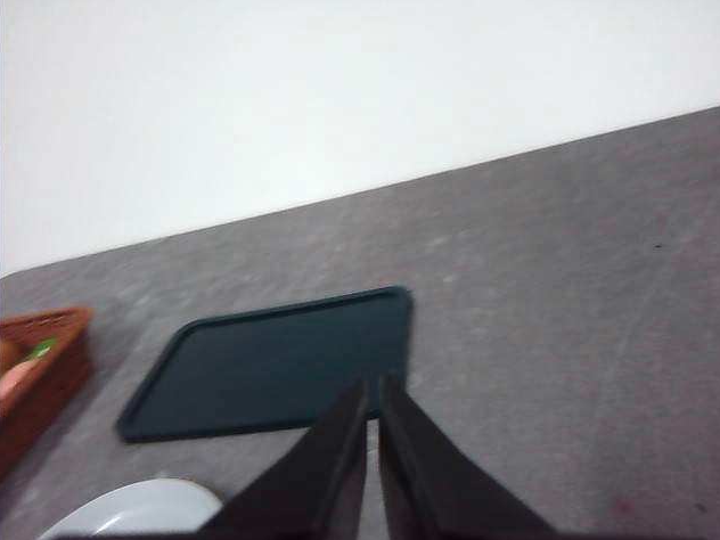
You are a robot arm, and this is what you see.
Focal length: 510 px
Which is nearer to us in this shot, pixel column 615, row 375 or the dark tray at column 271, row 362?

Pixel column 615, row 375

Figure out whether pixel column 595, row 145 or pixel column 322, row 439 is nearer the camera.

Pixel column 322, row 439

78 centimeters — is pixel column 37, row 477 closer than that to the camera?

Yes

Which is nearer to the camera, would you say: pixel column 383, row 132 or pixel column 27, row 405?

Pixel column 27, row 405

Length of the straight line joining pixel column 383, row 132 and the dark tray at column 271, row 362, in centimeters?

39 centimeters

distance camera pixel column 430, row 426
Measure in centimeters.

10 centimeters

